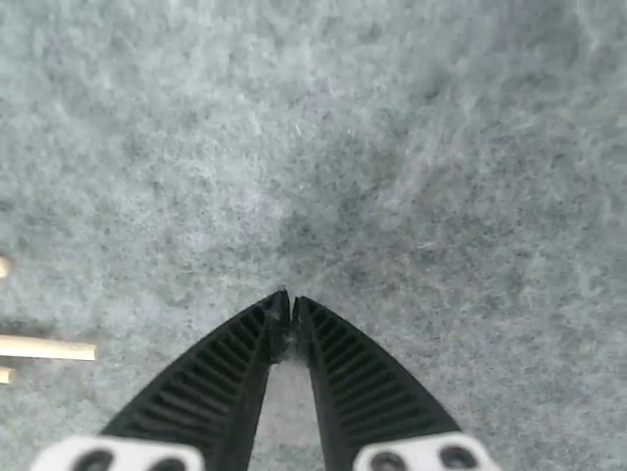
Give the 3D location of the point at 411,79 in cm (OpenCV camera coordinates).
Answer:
(2.2, -4.0, 11.4)

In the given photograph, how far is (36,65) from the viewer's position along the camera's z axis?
0.11m

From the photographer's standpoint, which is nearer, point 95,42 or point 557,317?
point 95,42

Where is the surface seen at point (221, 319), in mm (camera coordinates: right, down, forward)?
(-31, 25, 132)

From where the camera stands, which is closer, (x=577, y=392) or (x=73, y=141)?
(x=73, y=141)

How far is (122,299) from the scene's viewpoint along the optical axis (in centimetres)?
13.0

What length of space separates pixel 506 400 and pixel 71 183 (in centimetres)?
14.4

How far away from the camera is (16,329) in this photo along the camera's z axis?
13.3cm

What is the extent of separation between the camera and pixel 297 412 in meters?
0.14

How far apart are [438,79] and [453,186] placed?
0.03 meters

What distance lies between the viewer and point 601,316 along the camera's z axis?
0.432ft

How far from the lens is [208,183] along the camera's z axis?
0.400 ft

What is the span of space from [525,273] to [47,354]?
142 millimetres

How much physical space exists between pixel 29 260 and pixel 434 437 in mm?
118

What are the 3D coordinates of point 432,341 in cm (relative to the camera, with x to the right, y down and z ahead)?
(3.3, 3.2, 13.4)

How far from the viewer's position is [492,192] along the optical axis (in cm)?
12.1

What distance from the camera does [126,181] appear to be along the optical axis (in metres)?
0.12

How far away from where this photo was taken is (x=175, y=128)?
0.12 metres

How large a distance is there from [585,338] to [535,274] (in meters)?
0.03

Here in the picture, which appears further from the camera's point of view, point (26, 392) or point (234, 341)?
point (26, 392)

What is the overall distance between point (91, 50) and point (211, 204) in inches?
1.90
